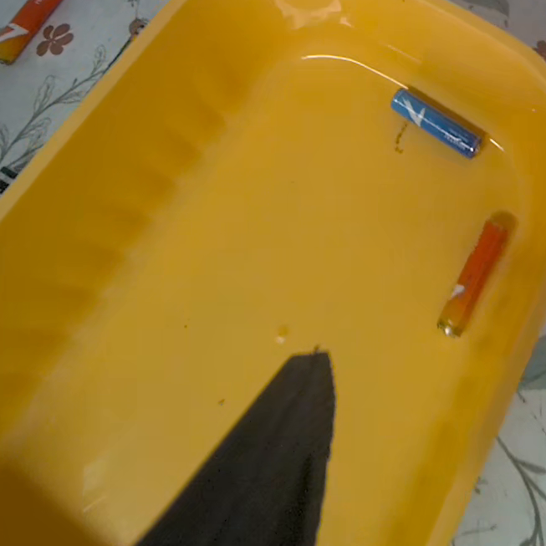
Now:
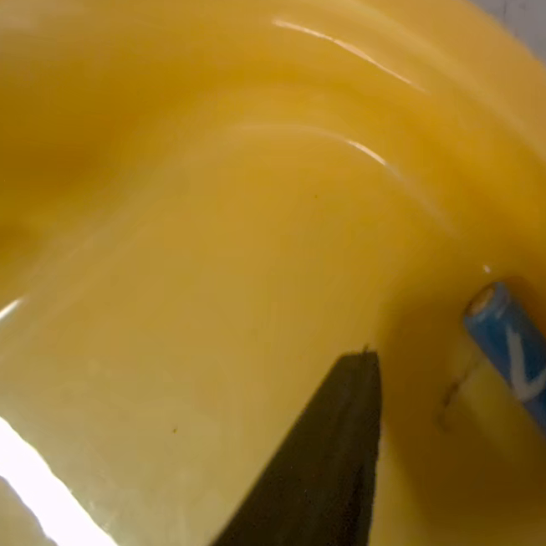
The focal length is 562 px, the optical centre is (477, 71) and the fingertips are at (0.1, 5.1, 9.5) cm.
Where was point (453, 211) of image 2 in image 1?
[380, 66]
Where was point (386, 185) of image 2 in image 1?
[349, 67]
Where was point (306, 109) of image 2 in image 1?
[311, 49]
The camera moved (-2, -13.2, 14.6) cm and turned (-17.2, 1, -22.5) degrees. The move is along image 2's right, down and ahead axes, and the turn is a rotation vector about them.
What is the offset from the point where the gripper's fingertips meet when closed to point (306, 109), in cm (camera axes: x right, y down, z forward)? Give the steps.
In image 1: (311, 49)
Lens distortion: small
Without the rotation = (311, 49) rotated by (17.2, -1, 22.5) degrees = (345, -195)
Shift in y = -195 - 109 = -304 px
Pixels from centre = -195 - 71 = -266 px
Depth = (focal length * move down - pixels from centre * move ahead) / shift = (562 * (-13.2) - (-266) * 14.6) / (-304) = (-7418.4 - (-3883.6)) / (-304) = -3534.8 / (-304) = 11.6 cm
Right of the camera = (x - centre x) * depth / focal length = (306 - 477) * 11.6 / 562 = -3.5 cm
Down from the camera = (y - centre y) * depth / focal length = (109 - 71) * 11.6 / 562 = 0.8 cm
From the fingertips = (right, down, depth) - fingertips = (-3.5, 0.8, 11.6) - (0.1, 5.1, 9.5) = (-3.6, -4.3, 2.1) cm
Between the fingers? no
